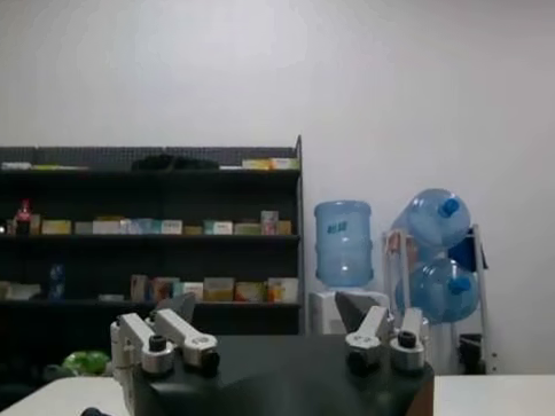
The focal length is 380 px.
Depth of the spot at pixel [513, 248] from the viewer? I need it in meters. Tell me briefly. Depth: 2.14 m.
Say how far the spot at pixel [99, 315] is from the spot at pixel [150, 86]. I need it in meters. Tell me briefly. My estimate is 1.32 m.
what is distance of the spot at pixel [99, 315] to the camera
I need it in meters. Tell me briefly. Maybe 1.88 m.
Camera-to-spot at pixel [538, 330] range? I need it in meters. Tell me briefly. That's 2.08 m.
